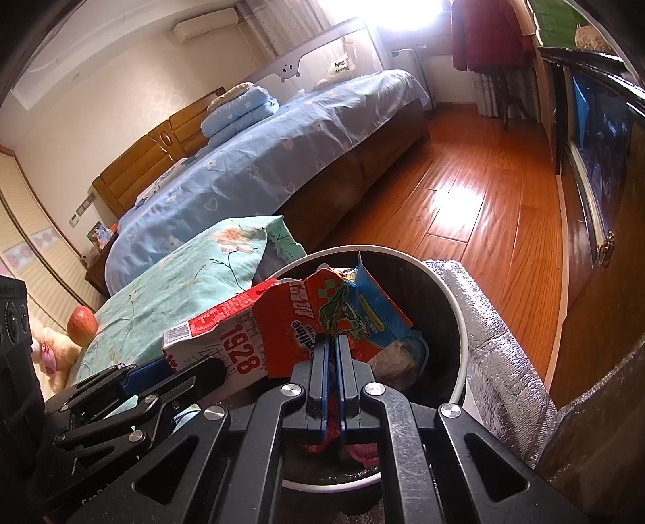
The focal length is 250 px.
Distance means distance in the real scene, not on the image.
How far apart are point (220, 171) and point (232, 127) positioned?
113.9 centimetres

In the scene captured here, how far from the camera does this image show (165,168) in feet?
6.31

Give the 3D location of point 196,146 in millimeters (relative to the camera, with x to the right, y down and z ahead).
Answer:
(-1382, -1368, 2085)

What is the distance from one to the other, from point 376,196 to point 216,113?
1.27 meters

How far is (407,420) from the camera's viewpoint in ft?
0.20

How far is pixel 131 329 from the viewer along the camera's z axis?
0.28 m

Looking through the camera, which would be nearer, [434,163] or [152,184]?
[434,163]

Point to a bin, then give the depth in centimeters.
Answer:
(435, 306), 17.8 centimeters

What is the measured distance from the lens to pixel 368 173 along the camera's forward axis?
3.367 ft

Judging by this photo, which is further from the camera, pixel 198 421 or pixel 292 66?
pixel 292 66

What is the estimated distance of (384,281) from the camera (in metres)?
0.22

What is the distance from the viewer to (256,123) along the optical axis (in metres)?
1.34

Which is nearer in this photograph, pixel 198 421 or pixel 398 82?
pixel 198 421

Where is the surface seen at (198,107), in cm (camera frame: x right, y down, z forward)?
(-139.8, -184.8, 196.0)

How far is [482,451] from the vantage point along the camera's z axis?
47 mm

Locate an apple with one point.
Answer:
[81, 325]

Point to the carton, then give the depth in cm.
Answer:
(225, 347), 12.3 cm

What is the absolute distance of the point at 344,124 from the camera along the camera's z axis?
0.82 metres

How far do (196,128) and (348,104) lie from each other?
210.2 centimetres

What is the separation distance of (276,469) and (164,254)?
62.2 centimetres
